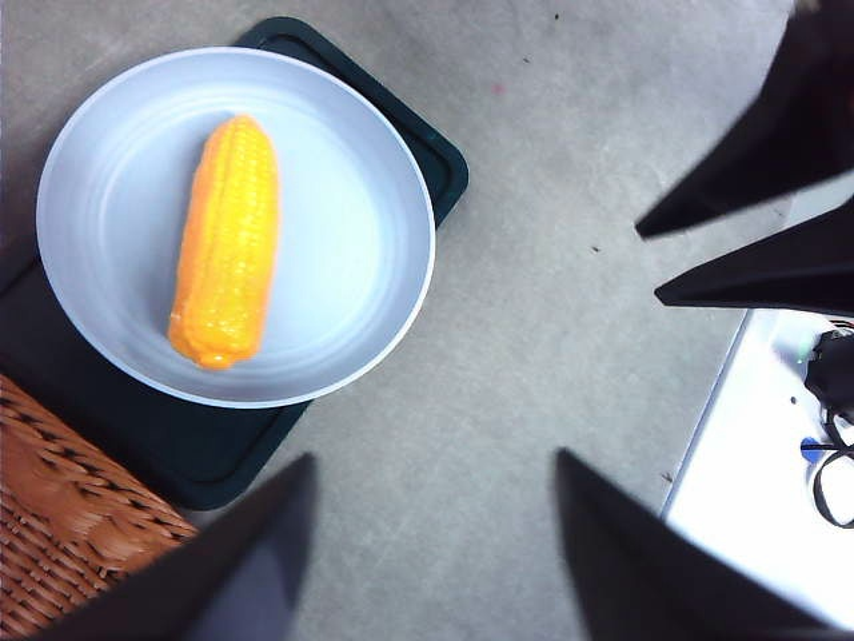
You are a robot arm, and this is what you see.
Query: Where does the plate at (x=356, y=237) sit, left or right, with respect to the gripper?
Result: left
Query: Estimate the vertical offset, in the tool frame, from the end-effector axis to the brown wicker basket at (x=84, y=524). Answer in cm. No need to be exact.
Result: 11 cm down
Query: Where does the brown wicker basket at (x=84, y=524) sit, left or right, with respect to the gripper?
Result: left
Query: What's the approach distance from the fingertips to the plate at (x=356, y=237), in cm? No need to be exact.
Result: approx. 26 cm
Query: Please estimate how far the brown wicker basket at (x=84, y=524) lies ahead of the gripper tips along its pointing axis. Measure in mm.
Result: approx. 116 mm
